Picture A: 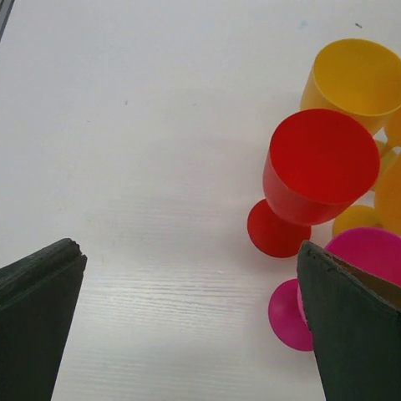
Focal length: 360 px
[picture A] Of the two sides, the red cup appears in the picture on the right.
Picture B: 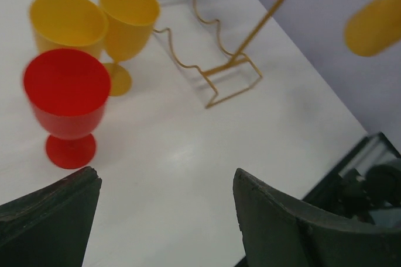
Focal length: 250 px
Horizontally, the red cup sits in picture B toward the left.
